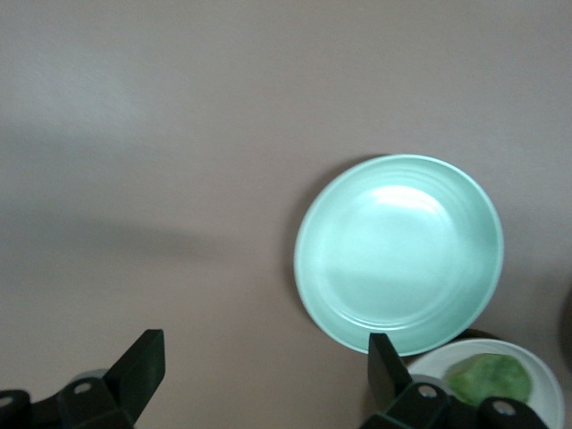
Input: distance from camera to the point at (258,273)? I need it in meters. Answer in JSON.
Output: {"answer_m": 0.349}
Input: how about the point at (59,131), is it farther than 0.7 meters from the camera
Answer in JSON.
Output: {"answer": false}
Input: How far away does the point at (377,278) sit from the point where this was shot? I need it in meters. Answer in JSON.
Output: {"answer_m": 0.349}
